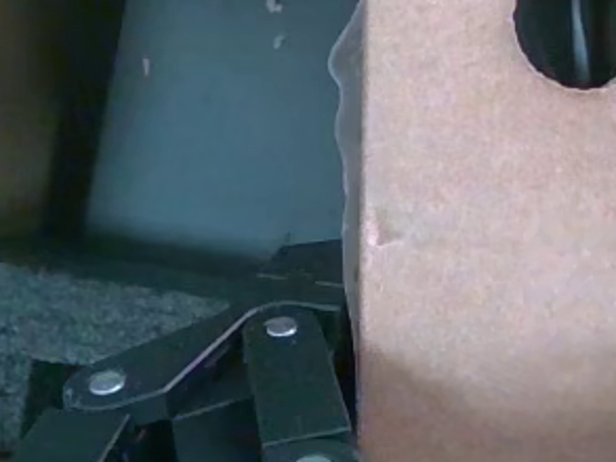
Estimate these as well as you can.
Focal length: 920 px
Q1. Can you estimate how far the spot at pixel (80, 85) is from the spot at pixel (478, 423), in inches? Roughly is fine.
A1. 18

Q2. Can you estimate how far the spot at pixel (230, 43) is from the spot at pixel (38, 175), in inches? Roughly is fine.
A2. 5

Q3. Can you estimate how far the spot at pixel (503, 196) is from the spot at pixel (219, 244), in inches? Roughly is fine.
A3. 17

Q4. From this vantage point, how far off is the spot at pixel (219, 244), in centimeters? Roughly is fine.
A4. 53

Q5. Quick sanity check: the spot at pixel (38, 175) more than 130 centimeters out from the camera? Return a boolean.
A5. false

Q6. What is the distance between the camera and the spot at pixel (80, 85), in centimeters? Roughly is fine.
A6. 54

